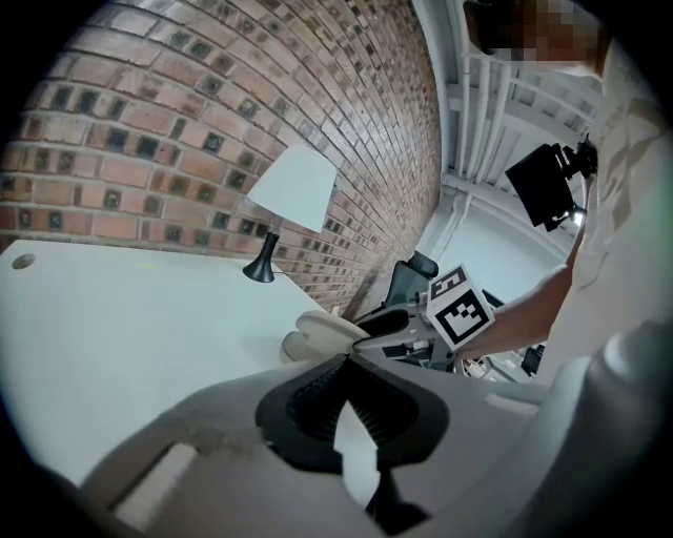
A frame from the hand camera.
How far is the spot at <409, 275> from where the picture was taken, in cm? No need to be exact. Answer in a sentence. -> In camera coordinates, the spot at <409, 275> has a depth of 136 cm.
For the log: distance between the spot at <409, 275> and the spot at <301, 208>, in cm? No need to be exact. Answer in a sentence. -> The actual distance between the spot at <409, 275> and the spot at <301, 208> is close to 126 cm.
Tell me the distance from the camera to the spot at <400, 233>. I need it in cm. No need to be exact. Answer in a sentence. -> The picture puts the spot at <400, 233> at a depth of 162 cm.
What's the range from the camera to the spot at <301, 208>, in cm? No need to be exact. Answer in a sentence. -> The depth of the spot at <301, 208> is 33 cm.
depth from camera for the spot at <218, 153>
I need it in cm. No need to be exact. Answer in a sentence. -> Relative to the camera, the spot at <218, 153> sits at a depth of 27 cm.
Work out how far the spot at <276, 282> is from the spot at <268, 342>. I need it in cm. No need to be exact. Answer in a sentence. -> The spot at <276, 282> and the spot at <268, 342> sit about 24 cm from each other.
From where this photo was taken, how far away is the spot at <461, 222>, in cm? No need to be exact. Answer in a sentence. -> The z-distance from the camera to the spot at <461, 222> is 223 cm.
